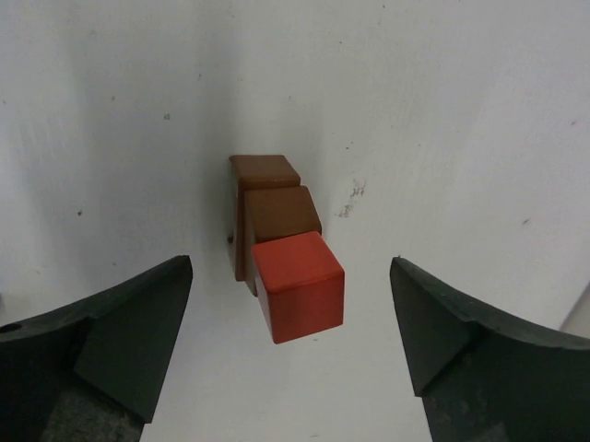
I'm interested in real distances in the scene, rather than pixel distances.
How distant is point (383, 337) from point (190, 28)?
268 millimetres

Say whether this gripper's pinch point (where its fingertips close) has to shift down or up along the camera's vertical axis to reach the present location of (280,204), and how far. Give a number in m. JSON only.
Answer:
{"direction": "up", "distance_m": 0.025}

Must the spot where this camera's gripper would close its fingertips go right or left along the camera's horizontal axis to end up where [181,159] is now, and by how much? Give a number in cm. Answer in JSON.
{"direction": "left", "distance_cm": 5.4}

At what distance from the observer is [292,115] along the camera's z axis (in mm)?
183

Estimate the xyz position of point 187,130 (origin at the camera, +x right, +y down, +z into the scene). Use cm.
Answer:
(-5.5, -4.2, 17.0)

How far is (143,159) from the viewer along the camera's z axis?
0.559ft

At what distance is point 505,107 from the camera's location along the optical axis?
0.738 ft

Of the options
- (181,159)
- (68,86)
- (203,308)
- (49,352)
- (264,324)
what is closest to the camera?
(49,352)

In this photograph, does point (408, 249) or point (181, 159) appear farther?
point (408, 249)

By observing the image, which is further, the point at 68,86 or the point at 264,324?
the point at 264,324

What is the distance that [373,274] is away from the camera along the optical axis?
264mm

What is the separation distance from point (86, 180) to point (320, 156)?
117mm

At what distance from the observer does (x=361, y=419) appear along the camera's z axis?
0.374m

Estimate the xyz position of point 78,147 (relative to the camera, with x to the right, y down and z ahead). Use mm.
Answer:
(-99, -31, 158)

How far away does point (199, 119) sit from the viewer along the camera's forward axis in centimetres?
16.9

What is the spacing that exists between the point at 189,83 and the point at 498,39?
0.552 ft

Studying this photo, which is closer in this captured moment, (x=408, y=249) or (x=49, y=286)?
(x=49, y=286)

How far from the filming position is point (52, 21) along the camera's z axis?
5.28 inches

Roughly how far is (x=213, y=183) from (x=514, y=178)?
8.41 inches

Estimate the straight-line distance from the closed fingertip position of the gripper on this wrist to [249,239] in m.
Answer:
0.024

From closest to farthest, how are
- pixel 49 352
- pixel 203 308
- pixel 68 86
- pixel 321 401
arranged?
1. pixel 49 352
2. pixel 68 86
3. pixel 203 308
4. pixel 321 401

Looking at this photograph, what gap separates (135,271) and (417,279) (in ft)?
0.505

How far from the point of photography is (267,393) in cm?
29.7

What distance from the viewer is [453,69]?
7.84 inches

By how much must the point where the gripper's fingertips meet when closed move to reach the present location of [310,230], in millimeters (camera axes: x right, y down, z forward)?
(9, -14, 4)

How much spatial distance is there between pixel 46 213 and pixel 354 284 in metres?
0.191

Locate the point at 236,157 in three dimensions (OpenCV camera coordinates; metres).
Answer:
(-0.033, -0.030, 0.182)
